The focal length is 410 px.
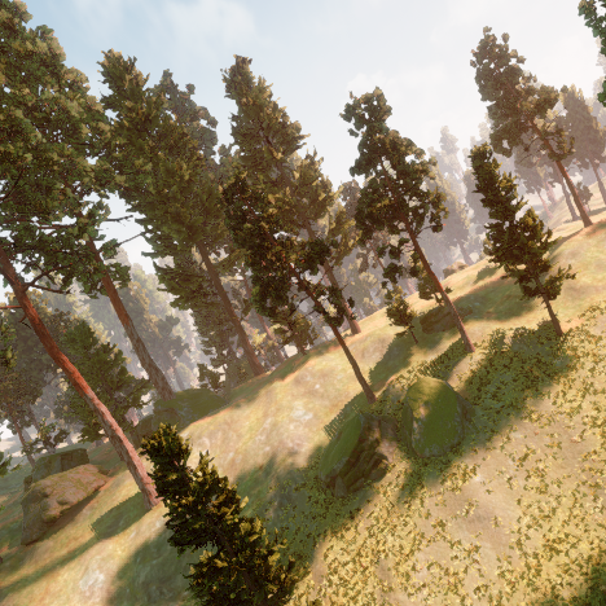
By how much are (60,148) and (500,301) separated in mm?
50281

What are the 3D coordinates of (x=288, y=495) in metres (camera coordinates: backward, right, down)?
(-35.63, -1.11, 16.27)

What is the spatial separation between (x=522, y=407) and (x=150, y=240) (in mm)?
51116

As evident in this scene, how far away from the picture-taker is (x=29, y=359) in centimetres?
7502

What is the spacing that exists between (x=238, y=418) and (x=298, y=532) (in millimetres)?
16824

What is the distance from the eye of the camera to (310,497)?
3404 centimetres

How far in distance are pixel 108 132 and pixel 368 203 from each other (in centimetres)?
3957

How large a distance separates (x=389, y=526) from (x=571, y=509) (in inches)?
445

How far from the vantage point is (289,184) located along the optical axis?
57429mm

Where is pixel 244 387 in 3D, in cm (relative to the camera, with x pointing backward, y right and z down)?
(-5842, -787, 1167)

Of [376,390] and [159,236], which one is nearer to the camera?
[376,390]

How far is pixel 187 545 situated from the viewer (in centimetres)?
2054

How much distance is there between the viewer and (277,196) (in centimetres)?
5252

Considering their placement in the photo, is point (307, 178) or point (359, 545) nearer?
point (359, 545)

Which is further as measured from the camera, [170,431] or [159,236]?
[159,236]

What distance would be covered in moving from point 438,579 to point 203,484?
47.1 feet

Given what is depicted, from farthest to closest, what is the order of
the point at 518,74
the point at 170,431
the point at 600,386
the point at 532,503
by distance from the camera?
the point at 518,74 > the point at 600,386 > the point at 532,503 > the point at 170,431

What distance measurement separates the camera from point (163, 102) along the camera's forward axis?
61216 mm

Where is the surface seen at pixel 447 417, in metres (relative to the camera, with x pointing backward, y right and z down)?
(-29.45, 10.59, 8.35)

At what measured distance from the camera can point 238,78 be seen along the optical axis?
2176 inches

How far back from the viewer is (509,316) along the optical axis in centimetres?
3794

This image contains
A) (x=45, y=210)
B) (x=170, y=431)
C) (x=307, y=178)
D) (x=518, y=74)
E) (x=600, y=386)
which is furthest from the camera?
(x=307, y=178)

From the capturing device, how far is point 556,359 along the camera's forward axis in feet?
98.3
